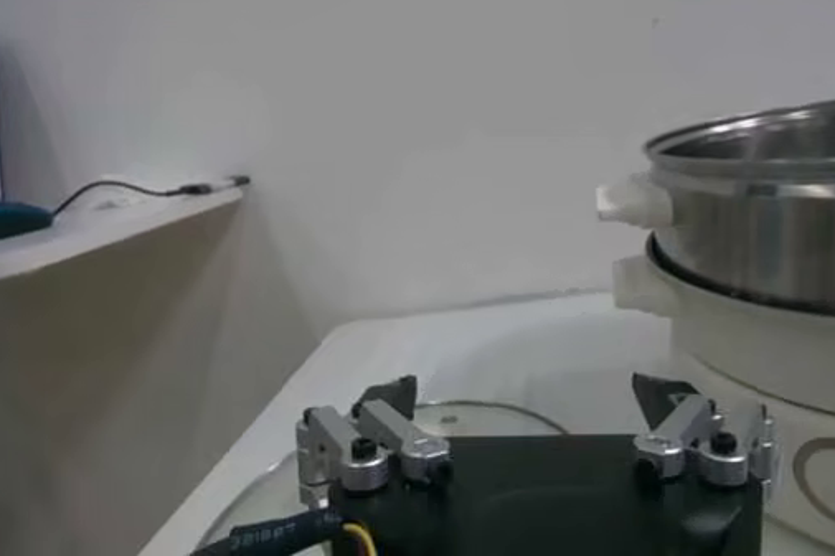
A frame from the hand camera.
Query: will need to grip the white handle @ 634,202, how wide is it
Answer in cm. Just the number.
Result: 4.6
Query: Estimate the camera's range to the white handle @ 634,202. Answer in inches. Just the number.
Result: 12.8
